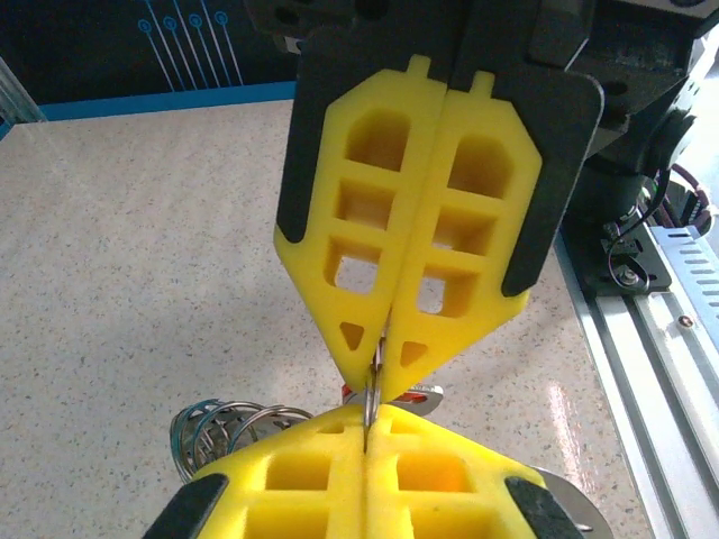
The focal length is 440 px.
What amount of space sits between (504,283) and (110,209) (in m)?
0.53

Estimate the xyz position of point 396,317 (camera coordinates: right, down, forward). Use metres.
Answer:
(0.007, 0.009, 0.086)

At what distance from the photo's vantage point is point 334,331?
0.09 m

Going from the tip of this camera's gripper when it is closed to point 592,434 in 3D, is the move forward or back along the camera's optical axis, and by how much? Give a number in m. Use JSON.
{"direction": "forward", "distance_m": 0.202}

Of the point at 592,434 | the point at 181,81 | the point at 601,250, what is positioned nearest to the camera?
the point at 592,434

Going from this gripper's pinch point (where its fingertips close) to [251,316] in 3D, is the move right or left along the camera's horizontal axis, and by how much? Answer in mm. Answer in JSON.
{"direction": "left", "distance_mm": 97}

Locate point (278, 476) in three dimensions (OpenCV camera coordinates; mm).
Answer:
(-13, 34, 71)

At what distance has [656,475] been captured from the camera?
275 millimetres

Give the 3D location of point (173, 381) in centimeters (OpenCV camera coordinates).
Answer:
(-15.1, 9.1, 35.3)

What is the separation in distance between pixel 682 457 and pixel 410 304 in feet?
0.99

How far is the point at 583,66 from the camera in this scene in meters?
0.10

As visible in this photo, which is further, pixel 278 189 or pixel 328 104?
pixel 278 189

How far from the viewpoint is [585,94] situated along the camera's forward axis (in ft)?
0.24

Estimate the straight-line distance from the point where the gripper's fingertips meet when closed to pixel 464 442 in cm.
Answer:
2.6

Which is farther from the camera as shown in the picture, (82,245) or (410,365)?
(82,245)

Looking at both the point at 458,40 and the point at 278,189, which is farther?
the point at 278,189

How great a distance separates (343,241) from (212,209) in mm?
428

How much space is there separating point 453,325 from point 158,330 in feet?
1.19

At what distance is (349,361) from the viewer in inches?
3.50

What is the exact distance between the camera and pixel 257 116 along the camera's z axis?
23.21 inches

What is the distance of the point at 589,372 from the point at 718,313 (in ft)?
0.39

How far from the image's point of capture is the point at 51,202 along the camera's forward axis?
1.703ft

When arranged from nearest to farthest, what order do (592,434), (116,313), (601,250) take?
1. (592,434)
2. (601,250)
3. (116,313)

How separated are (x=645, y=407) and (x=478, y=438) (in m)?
0.12

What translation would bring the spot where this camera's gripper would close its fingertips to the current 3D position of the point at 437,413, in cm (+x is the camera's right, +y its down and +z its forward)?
(5.5, 7.0, 22.1)

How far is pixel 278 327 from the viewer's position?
37.5 cm

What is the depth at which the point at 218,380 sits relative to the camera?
350 millimetres
